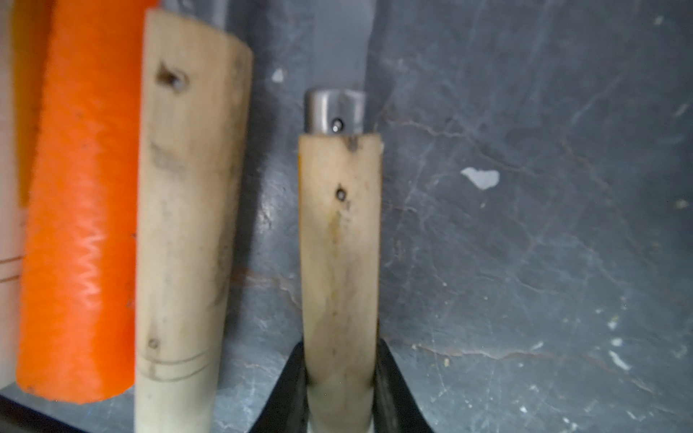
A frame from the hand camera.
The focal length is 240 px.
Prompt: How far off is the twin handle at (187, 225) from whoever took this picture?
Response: around 0.057 meters

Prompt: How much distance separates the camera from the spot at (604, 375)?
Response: around 0.100 meters

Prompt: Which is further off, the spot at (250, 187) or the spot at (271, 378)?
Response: the spot at (271, 378)

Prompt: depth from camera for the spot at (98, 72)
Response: around 0.051 meters

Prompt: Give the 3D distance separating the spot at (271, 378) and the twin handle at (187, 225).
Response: around 0.076 meters

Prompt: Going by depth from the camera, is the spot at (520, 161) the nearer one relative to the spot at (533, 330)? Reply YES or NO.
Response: YES

